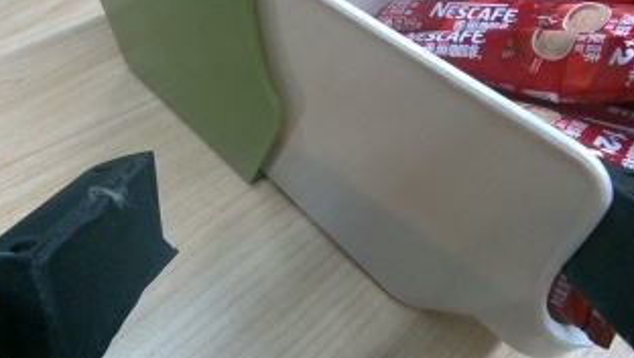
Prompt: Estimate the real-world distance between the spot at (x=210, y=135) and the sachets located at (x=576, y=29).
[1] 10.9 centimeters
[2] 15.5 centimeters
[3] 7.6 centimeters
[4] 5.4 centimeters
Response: 2

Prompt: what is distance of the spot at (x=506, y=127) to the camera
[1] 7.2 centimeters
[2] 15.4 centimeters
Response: 1

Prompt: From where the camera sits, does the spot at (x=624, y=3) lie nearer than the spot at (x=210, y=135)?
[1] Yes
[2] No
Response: 1

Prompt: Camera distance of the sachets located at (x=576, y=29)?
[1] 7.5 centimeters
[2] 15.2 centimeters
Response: 2

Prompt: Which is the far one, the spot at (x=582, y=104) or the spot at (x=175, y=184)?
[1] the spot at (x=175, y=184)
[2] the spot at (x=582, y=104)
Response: 1

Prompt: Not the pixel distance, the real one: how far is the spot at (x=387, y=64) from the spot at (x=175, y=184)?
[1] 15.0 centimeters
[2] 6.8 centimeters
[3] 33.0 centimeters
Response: 1

